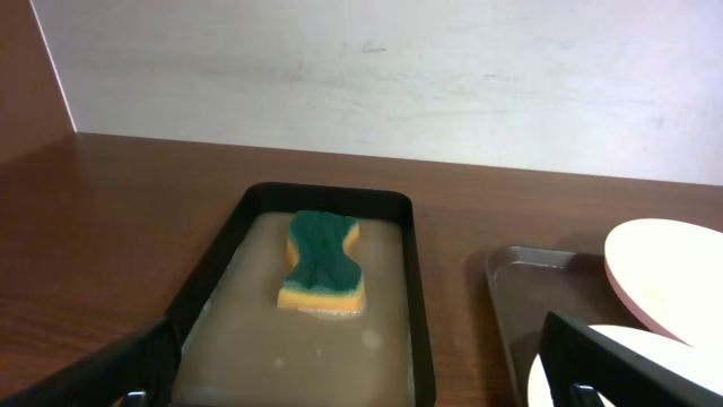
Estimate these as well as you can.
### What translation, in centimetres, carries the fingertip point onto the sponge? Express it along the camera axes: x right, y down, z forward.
[-3.3, 3.7, 21.3]

